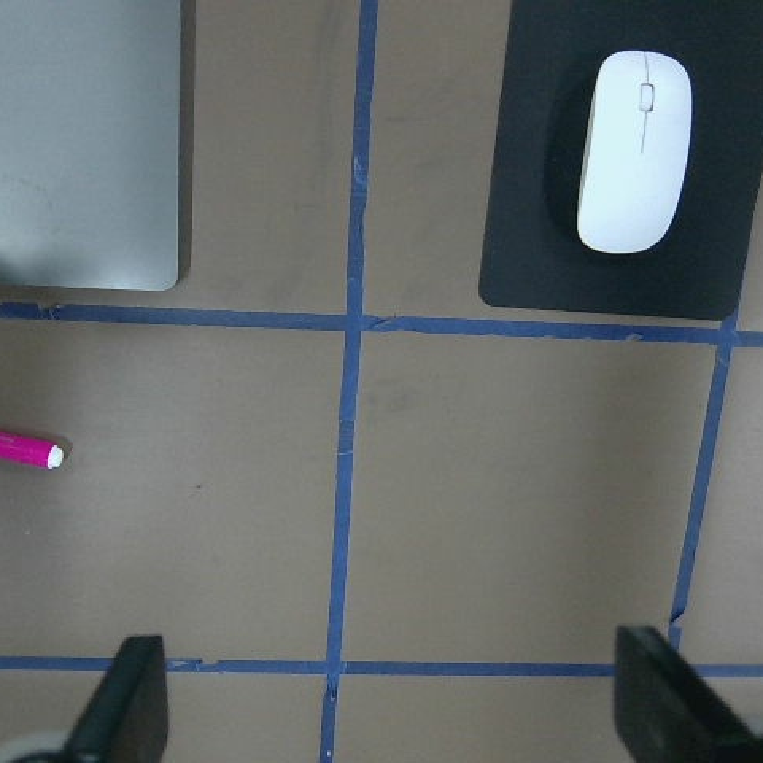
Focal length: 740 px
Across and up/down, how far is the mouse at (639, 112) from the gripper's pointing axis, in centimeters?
Go 15.7 cm right and 18.1 cm up.

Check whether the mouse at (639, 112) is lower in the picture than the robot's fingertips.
No.

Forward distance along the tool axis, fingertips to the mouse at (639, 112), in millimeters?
About 269 mm along the axis.

